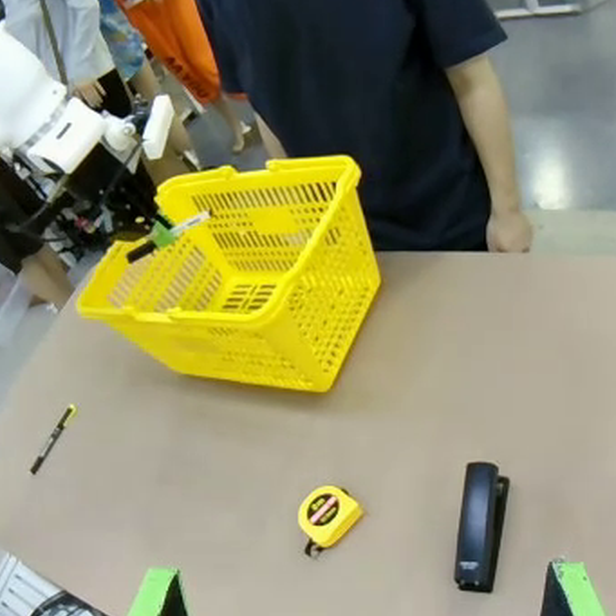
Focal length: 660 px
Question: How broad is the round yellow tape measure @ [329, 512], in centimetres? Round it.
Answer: 6 centimetres

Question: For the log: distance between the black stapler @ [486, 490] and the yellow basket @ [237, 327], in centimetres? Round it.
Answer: 29 centimetres

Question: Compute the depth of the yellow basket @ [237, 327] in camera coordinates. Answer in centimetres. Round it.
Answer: 66 centimetres

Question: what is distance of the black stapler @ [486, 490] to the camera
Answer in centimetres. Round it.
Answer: 59 centimetres

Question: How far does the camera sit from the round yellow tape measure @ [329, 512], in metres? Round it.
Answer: 0.68 metres

